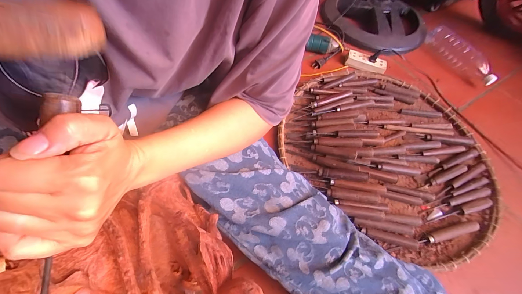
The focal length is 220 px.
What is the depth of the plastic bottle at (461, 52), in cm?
73.1
